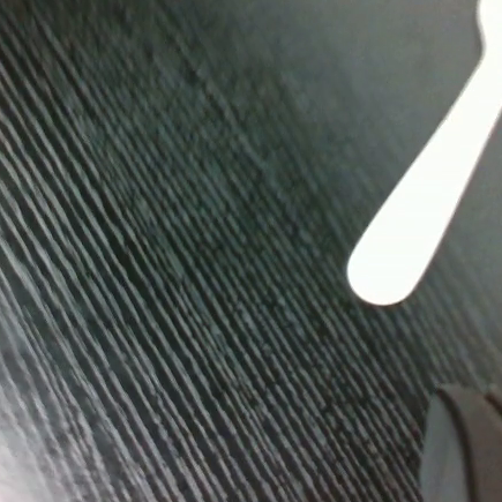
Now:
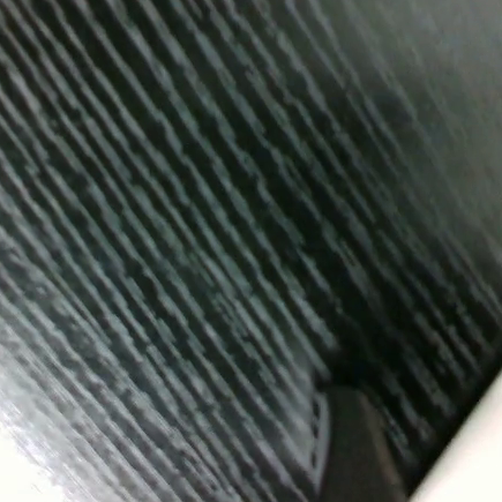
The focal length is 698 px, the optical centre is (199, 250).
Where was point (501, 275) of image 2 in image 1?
[429, 95]
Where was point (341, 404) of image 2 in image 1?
on the gripper
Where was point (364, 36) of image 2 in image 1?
out of view
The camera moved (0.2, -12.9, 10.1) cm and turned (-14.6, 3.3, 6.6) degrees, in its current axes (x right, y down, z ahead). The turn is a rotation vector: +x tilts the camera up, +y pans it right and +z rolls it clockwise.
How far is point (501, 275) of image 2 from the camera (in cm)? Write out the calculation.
Same point in image 1: (429, 95)
Lens distortion: small
Without the rotation = (429, 95) rotated by (14.6, -3.3, -6.6) degrees = (374, -129)
Disparity in y = -129 - 275 = -404 px
Pixels from centre = -129 - 250 = -379 px
Depth = (focal length × move down - pixels from centre × move ahead) / disparity = (698 × (-12.9) - (-379) × 10.1) / (-404) = (-9004.2 - (-3827.9)) / (-404) = -5176.3 / (-404) = 12.8 cm
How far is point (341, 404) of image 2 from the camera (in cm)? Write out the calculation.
Same point in image 1: it moves with the camera, so can't triangulate
Estimated depth ≈ 10.6 cm
